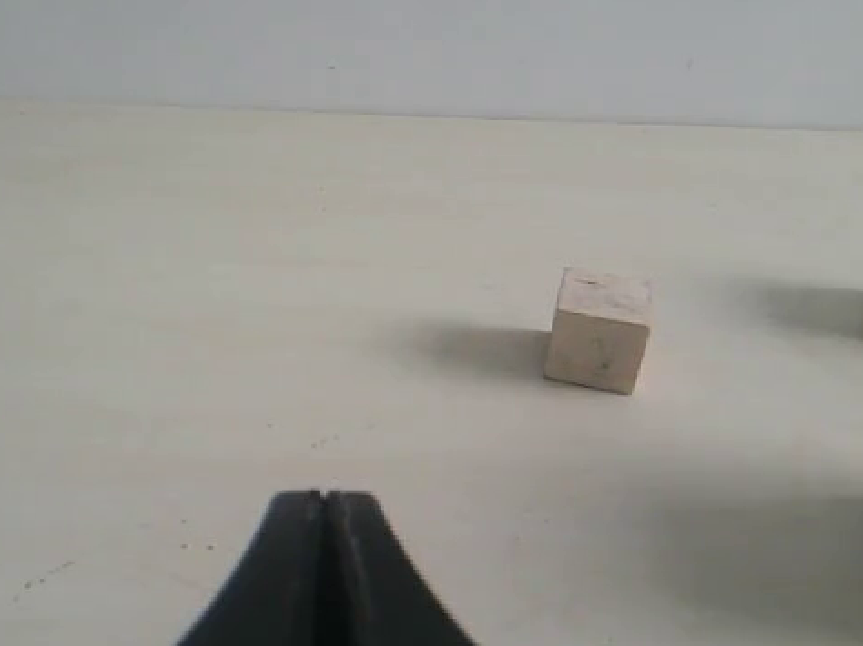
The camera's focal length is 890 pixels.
### Does the small cube at (x=599, y=341) measure less than 20 mm from side to side?
No.

### How far off is the small cube at (x=599, y=341) from whoever took this picture?
399 mm.

